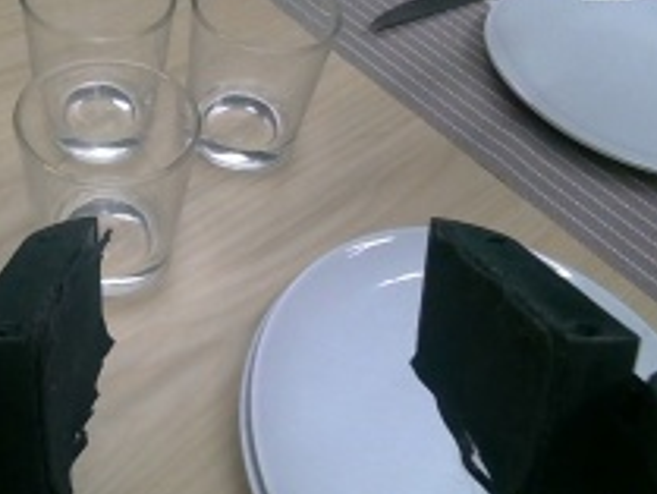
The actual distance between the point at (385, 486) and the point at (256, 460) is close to 0.057m.
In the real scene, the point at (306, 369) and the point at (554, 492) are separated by 0.220m, point to point.
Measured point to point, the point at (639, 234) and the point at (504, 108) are 0.112m apart.
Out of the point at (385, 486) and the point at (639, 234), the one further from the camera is the point at (639, 234).
